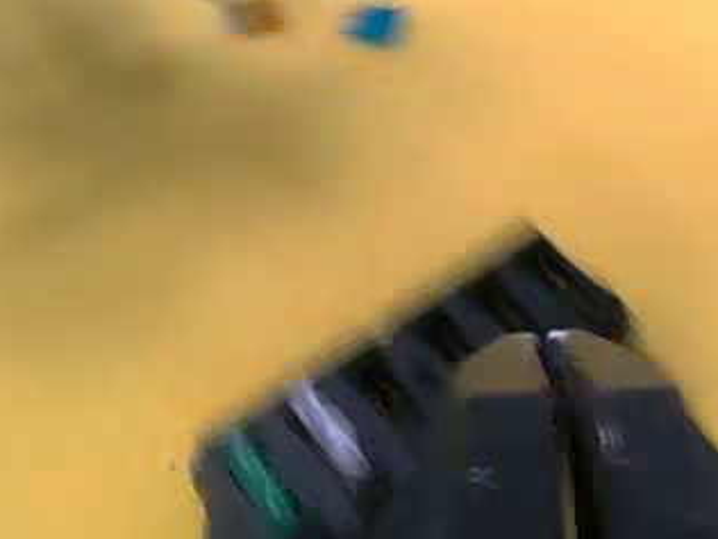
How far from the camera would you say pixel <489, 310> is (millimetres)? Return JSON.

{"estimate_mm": 185}

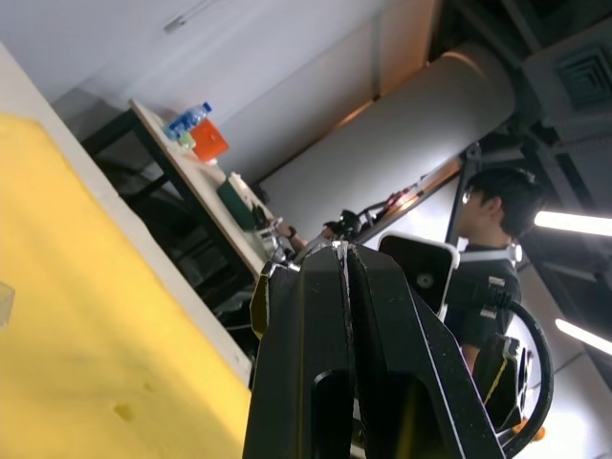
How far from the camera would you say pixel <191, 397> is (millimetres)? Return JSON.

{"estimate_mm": 413}

